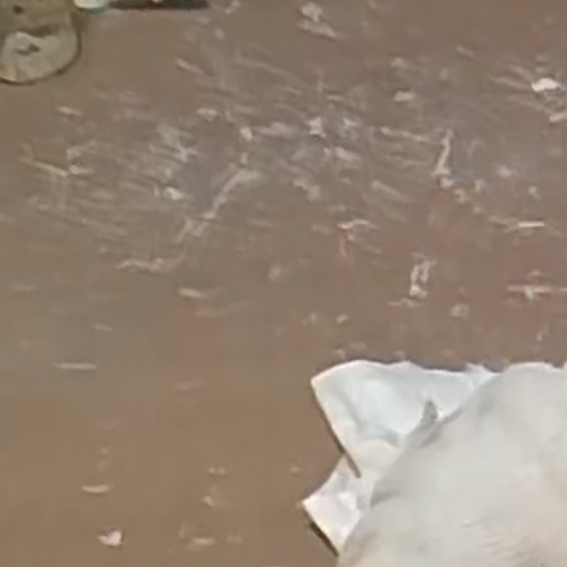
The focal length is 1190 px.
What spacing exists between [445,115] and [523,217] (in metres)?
0.11

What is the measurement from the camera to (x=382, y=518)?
34.7 cm

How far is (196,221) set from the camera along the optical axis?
0.65 meters

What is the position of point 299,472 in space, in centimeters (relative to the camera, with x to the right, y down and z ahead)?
(0.7, 7.9, 49.6)

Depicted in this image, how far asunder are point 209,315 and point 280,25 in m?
0.29

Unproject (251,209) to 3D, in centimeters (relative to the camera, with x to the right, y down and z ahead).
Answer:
(-1.7, -4.0, 65.1)

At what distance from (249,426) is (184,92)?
298mm

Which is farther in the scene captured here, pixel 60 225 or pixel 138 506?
pixel 60 225

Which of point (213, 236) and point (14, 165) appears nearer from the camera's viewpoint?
point (213, 236)

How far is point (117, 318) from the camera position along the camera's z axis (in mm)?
593

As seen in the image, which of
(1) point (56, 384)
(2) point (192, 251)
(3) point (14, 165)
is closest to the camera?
(1) point (56, 384)

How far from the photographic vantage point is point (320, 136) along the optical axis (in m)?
0.69

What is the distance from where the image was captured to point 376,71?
74.0cm

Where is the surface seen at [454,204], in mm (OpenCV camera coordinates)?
(90, -42, 622)

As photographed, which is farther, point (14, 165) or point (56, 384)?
point (14, 165)

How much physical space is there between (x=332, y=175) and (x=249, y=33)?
180 mm

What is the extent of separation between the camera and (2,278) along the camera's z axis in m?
0.63

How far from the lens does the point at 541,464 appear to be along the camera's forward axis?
323 millimetres

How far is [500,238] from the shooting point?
0.59 m

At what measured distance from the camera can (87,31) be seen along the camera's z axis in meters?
0.83

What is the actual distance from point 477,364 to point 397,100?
24.0 cm

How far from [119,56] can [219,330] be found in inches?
11.31

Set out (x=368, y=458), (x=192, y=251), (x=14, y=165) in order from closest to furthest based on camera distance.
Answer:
(x=368, y=458) < (x=192, y=251) < (x=14, y=165)
